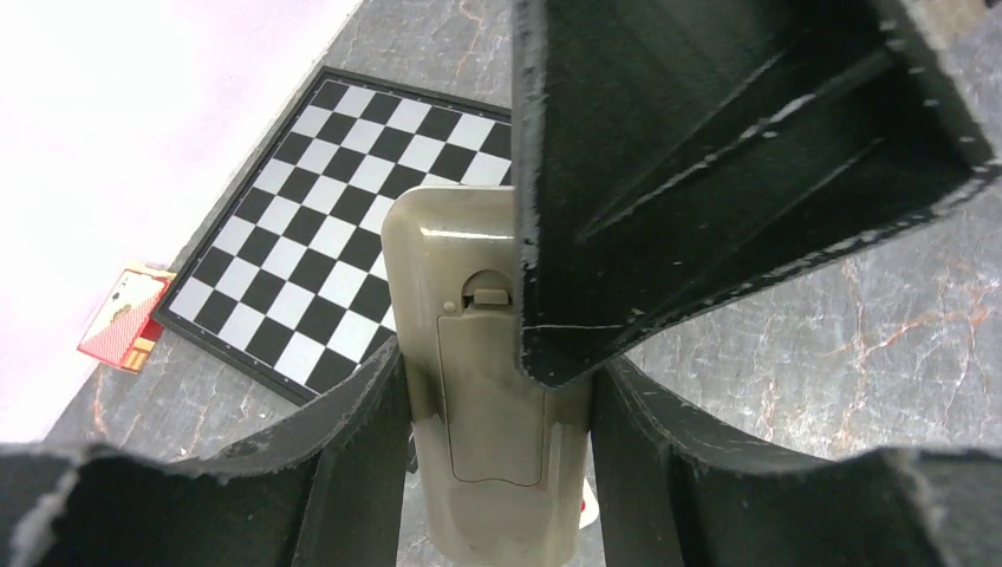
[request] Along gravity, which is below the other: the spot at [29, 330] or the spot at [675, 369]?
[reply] It's the spot at [675, 369].
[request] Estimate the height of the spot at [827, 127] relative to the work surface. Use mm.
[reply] Its height is 325 mm.
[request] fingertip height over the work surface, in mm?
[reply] The tips are 244 mm up.
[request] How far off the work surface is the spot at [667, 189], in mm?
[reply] Its height is 317 mm.
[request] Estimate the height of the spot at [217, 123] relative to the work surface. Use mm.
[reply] It's 31 mm up.
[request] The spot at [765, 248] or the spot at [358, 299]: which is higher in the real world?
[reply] The spot at [765, 248] is higher.
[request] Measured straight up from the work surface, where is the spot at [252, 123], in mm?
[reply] It's 0 mm up.
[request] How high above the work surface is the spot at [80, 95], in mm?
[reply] It's 137 mm up.
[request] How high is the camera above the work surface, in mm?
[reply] It's 384 mm up.
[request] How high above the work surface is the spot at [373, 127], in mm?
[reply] It's 21 mm up.
